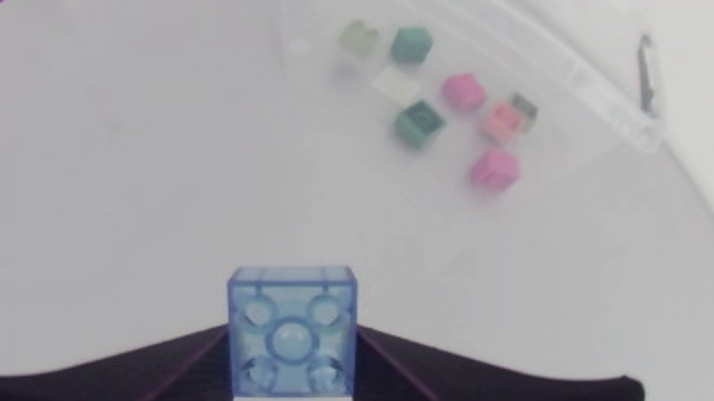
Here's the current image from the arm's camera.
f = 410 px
Which one is farther, camera-wise: the surface at x=379, y=65 or the translucent blue brick @ x=291, y=332?
A) the translucent blue brick @ x=291, y=332 B) the surface at x=379, y=65
Answer: B
How far is the surface at x=272, y=116 from me, looking through this camera?
A) 33.1 cm B) 15.6 cm C) 70.0 cm
Answer: A
Report the depth value at the surface at x=566, y=248.
A) 73.5 cm B) 34.6 cm
Answer: B
the camera and the surface at x=86, y=207 less than 50 cm apart?
A) Yes B) No
Answer: A
Find the depth of the surface at x=140, y=116.
A) 30.4 cm B) 18.4 cm
Answer: A
What's the range from the camera to the surface at x=347, y=207?
A) 19.5 cm B) 30.9 cm
Answer: B
What distance is the surface at x=641, y=211 from the camera at?
A) 19.5 cm B) 83.6 cm C) 40.3 cm
Answer: C
Between the surface at x=566, y=248 and the translucent blue brick @ x=291, y=332, how far is it?
A) 33.5 cm B) 12.0 cm C) 56.2 cm D) 20.0 cm
Answer: A
